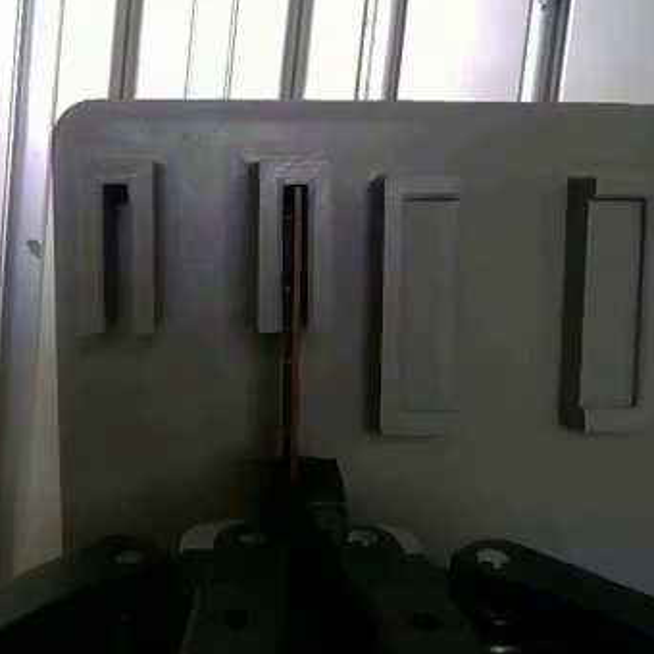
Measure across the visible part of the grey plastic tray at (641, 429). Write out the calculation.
Physical span ≈ 10.5 cm
Edge pixels: (447, 550), (452, 104)
Apparent span = √((452 - 447)² + (550 - 104)²) = 446 px
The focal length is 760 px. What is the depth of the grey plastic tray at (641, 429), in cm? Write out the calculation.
Depth = focal length · physical span / apparent span = 760 · 10.5 / 446 = 17.9 cm
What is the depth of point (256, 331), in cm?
17.4
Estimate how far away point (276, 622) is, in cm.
9.1
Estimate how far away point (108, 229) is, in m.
0.163
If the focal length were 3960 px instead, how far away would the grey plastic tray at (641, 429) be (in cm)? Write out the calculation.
Depth = focal length · physical span / apparent span = 3960 · 10.5 / 446 = 93.2 cm
